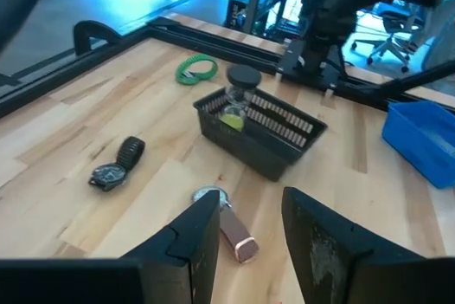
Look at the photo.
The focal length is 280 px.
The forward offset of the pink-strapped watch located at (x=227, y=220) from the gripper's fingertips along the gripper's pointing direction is 0.152 m.
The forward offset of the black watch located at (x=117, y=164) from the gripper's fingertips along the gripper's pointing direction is 0.204 m.
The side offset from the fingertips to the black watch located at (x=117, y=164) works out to 0.141 m left.
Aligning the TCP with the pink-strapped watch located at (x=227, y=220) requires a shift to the left.
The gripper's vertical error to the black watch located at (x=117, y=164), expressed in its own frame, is 0.070 m down.
